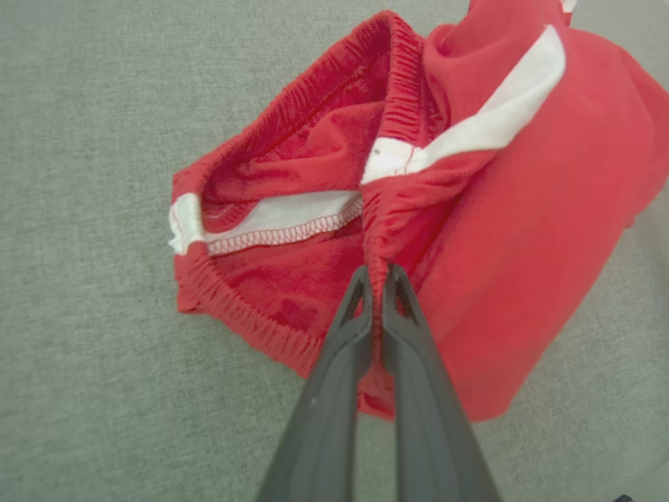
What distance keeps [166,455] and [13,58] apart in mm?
202

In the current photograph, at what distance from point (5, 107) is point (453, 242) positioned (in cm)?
20.6

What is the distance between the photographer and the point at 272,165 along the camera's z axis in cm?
14.7

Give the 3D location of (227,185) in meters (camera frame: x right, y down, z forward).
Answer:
(-0.044, -0.027, 0.147)

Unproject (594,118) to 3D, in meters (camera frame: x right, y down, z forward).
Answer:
(0.098, -0.050, 0.116)

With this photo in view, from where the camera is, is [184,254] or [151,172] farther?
[151,172]

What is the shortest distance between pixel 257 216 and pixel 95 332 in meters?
0.074

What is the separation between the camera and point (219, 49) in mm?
196

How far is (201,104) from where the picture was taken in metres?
0.178

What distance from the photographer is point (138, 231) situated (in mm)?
148

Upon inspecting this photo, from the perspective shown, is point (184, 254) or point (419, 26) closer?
point (184, 254)

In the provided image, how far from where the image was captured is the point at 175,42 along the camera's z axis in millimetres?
195

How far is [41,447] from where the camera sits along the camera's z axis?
119mm

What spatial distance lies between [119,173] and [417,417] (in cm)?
15.8

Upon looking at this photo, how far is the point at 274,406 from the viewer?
133 mm

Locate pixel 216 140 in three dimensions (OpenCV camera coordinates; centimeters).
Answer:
(-5.6, -5.3, 17.0)

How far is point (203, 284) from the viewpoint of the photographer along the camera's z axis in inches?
4.91

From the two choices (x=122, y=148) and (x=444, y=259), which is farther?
(x=122, y=148)

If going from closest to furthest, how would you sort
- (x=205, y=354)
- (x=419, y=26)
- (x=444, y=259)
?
(x=444, y=259)
(x=205, y=354)
(x=419, y=26)

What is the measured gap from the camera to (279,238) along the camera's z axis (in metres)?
0.147

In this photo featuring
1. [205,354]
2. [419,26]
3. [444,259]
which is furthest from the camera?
[419,26]

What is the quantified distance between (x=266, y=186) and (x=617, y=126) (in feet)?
0.471

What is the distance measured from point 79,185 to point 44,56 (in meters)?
0.084
